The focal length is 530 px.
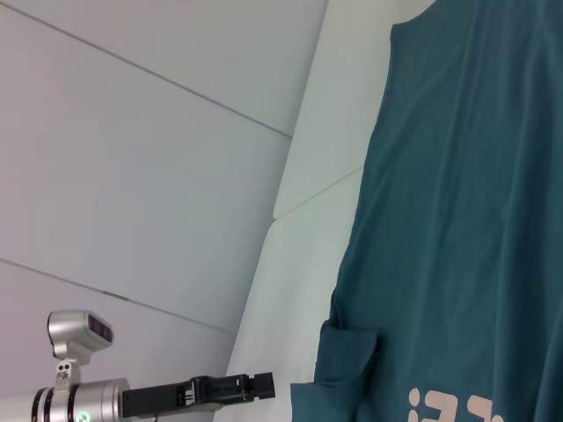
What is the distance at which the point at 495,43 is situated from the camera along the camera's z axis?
1.615 feet

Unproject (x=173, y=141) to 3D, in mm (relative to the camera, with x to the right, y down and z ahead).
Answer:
(-208, -133, 985)

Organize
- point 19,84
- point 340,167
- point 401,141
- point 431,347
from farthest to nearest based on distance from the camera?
point 19,84, point 340,167, point 401,141, point 431,347

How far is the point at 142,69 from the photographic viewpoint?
971mm

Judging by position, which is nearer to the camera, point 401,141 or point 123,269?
point 401,141

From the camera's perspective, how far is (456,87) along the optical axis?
52.4 centimetres

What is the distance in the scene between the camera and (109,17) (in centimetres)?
95.8

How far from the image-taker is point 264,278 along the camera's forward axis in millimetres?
898

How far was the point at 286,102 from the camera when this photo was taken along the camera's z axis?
42.43 inches

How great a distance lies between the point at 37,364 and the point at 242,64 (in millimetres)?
649

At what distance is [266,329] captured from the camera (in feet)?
2.65

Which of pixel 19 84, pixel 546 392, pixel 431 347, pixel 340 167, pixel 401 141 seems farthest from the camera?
pixel 19 84

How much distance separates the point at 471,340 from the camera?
1.269ft

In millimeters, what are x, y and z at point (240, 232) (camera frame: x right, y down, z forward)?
(-89, 36, 1023)

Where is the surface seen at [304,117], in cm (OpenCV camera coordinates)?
(3.4, -18.2, 100.1)

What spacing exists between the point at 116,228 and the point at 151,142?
0.545 ft

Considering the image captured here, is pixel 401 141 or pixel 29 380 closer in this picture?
pixel 401 141

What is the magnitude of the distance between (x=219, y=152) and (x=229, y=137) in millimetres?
36

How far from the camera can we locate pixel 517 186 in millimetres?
381

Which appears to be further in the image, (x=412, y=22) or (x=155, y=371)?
(x=155, y=371)

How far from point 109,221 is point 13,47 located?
0.33 m

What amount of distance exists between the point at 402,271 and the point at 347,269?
0.309ft

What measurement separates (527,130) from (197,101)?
718 millimetres
